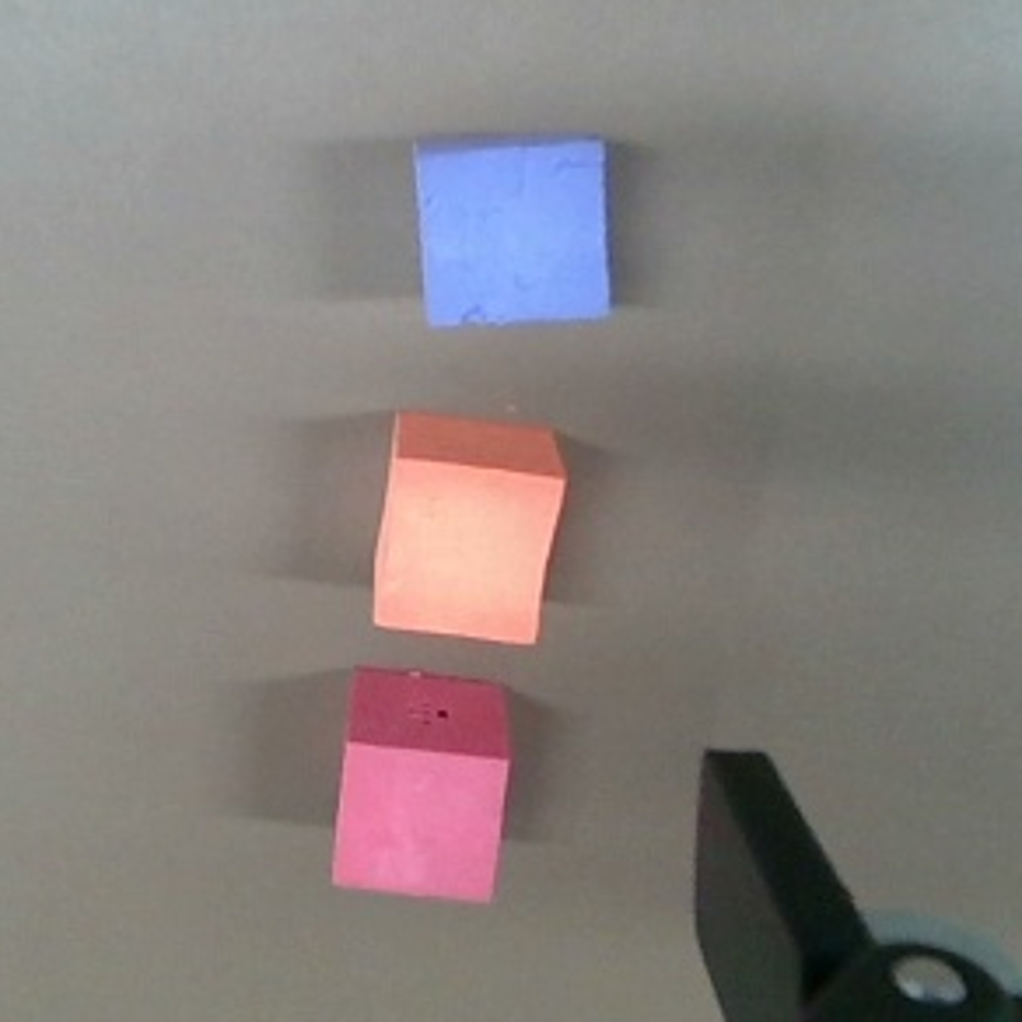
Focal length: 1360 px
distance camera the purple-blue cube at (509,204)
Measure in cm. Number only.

45.0

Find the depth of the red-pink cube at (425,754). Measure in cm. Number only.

49.1

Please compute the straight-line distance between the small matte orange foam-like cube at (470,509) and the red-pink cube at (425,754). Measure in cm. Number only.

9.5

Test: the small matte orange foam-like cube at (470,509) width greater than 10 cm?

no

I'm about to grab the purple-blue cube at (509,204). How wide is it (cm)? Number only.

6.0

